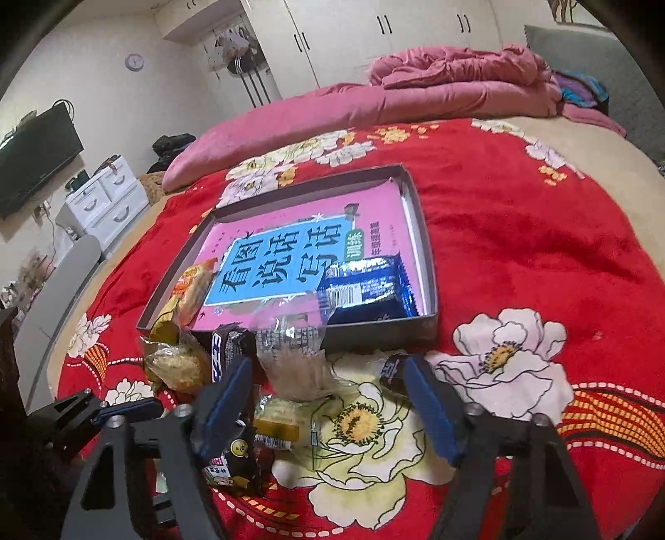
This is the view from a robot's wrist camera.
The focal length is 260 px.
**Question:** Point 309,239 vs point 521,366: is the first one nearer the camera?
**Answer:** No.

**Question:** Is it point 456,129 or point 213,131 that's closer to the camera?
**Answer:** point 456,129

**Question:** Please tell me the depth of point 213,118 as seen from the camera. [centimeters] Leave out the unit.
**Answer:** 235.8

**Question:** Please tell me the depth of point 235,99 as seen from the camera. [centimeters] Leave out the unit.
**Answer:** 245.3

